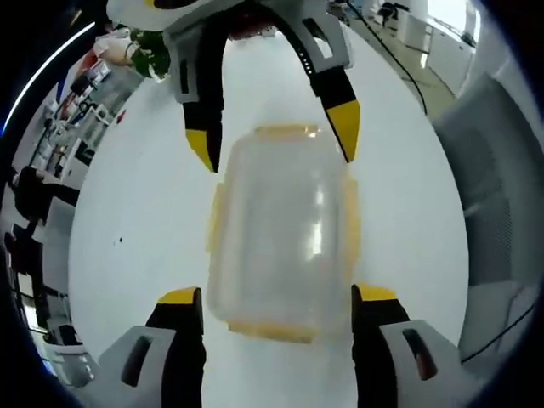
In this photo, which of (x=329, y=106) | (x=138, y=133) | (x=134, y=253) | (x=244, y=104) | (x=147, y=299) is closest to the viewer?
(x=329, y=106)

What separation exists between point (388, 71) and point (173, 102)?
1.826ft

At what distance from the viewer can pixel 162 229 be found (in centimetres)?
24.0

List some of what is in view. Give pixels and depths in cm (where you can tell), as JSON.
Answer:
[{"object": "white table", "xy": [144, 195], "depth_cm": 27.6}, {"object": "clear plastic food container", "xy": [282, 227]}]

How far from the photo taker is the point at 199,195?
0.24 metres

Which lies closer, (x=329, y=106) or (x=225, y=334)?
(x=329, y=106)

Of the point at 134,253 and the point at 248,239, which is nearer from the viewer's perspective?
the point at 248,239

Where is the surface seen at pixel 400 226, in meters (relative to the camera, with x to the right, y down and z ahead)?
(0.145, 0.025, 0.174)

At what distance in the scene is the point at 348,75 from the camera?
0.924 ft

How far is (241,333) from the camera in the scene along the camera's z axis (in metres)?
0.17

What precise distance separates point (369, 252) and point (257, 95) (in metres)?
0.32

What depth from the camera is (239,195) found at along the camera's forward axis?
0.756 feet

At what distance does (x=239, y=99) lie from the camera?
1.013ft

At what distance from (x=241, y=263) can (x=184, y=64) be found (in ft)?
0.66

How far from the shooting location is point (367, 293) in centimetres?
8.7

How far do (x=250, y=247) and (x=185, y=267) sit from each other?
0.323ft

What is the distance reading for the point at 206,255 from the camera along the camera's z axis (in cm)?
21.1

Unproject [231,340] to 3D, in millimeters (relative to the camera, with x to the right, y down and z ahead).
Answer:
(-54, 162, 167)
